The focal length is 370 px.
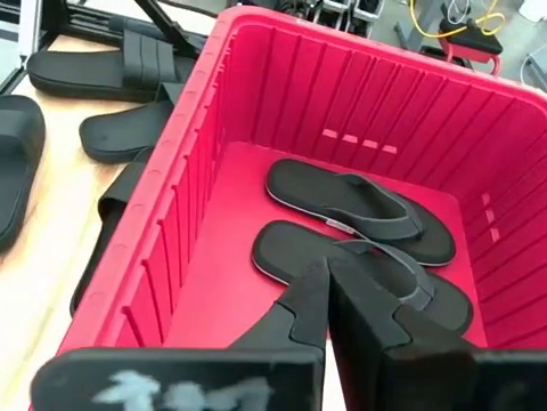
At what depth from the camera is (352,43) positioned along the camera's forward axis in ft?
1.436

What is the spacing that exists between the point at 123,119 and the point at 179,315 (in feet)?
0.979

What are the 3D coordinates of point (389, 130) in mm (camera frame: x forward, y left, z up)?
(525, -167, 108)

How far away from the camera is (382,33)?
2610 mm

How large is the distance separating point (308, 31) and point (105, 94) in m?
0.329

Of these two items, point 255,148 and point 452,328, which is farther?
point 255,148

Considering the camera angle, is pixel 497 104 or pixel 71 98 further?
pixel 71 98

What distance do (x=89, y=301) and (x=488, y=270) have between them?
487 millimetres

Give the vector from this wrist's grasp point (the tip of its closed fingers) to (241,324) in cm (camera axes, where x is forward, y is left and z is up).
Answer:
(30.8, 5.1, -11.5)

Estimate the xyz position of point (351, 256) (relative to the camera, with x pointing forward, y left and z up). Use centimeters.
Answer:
(47.2, -10.1, -6.5)

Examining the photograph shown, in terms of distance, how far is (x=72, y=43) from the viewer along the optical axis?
63.5 centimetres

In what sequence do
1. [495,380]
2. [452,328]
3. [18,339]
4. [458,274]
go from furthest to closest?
[458,274] → [452,328] → [18,339] → [495,380]

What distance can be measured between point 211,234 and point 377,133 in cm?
27.7

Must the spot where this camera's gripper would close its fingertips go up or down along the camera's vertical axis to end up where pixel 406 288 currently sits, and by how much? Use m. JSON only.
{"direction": "down", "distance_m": 0.077}

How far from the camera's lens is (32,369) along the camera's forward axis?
363 millimetres

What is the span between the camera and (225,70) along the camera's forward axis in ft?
1.345

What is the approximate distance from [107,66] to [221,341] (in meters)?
0.455

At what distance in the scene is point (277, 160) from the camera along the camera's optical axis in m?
0.577

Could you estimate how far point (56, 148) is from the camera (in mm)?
514

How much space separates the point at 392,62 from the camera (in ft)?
1.449

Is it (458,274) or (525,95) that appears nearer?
(525,95)

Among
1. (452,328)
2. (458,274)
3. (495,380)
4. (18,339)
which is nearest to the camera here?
(495,380)

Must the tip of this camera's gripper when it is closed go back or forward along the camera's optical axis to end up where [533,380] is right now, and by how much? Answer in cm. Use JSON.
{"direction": "back", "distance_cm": 7.5}

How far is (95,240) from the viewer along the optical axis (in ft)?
1.475

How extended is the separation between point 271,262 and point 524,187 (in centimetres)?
34.0

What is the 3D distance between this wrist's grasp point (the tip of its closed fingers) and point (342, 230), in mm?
415

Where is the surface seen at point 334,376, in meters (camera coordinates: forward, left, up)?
(0.376, -0.063, -0.176)
